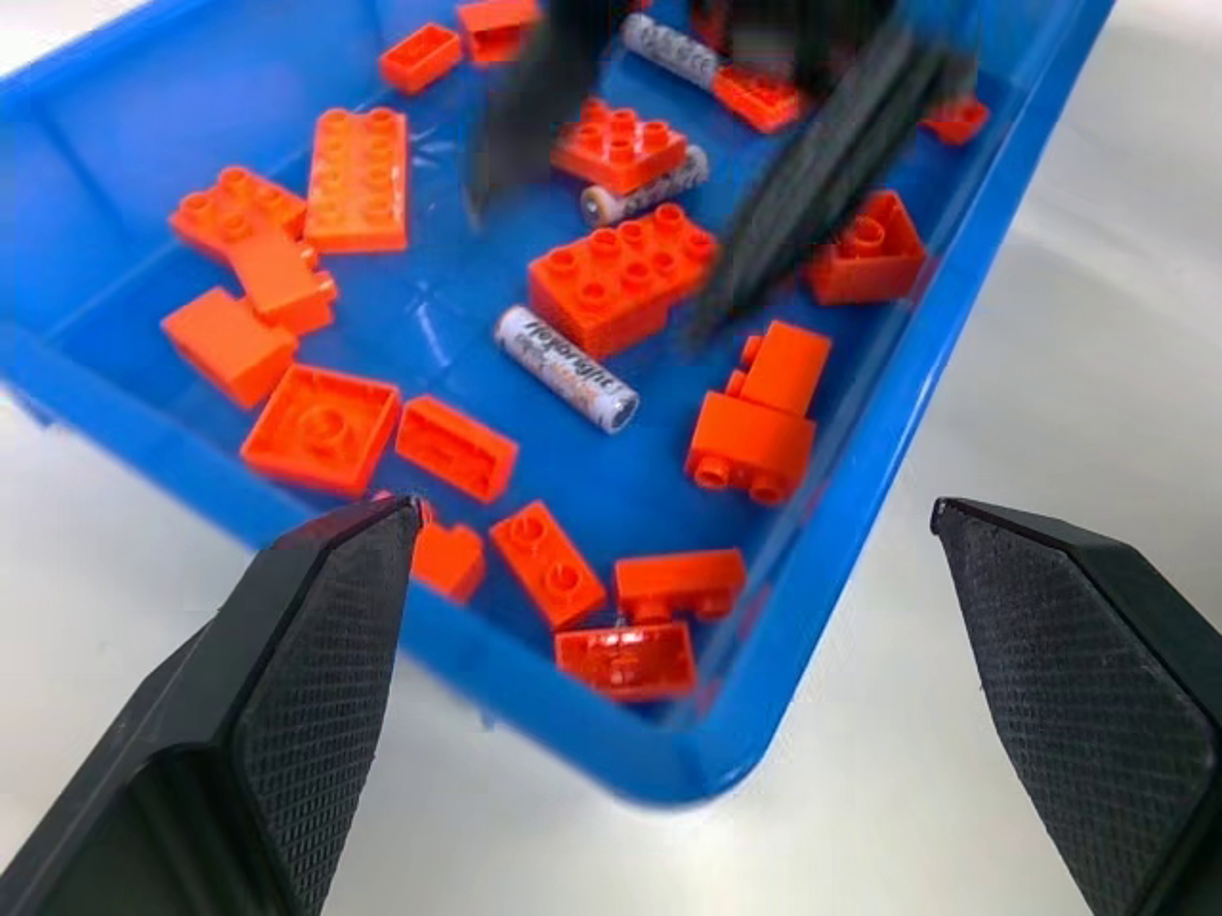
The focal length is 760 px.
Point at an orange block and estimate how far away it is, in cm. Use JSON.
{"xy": [541, 554], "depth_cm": 18.0}
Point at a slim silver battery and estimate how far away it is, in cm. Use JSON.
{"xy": [524, 334], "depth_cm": 21.2}
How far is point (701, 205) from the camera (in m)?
0.259
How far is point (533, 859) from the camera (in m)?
0.157
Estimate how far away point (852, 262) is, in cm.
22.1
